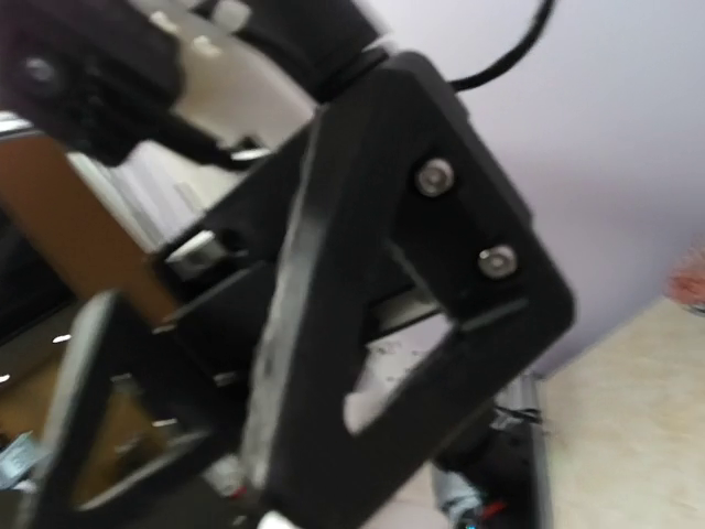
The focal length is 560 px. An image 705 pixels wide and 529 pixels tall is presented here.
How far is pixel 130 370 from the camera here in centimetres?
15.6

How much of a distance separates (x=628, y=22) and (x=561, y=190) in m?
0.221

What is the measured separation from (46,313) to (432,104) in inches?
144.93

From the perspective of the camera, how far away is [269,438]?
2.56 inches

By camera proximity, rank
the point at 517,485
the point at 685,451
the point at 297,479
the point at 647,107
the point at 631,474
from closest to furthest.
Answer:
the point at 297,479
the point at 685,451
the point at 631,474
the point at 517,485
the point at 647,107

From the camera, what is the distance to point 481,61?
64.8 centimetres

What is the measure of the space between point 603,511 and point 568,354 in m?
0.329

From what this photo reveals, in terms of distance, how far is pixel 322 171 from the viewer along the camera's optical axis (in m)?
0.092

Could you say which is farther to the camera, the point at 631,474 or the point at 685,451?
the point at 631,474

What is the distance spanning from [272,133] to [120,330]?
0.073 m

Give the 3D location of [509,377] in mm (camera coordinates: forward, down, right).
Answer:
(95, 20, 28)

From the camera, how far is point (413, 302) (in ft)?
0.486

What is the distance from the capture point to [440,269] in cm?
10.3

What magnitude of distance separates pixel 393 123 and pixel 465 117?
0.062 feet

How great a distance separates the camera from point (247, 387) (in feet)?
0.578

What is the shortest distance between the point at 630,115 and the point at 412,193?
2.133 feet

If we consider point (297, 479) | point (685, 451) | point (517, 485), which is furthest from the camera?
point (517, 485)

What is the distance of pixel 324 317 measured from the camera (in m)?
0.074

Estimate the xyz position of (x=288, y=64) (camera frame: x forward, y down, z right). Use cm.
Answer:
(14.4, -5.3, -1.6)

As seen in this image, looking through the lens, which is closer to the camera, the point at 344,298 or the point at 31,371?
the point at 344,298

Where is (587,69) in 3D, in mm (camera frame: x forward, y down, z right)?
(626, -235, 290)

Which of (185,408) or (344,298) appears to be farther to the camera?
(185,408)

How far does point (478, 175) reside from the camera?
96mm
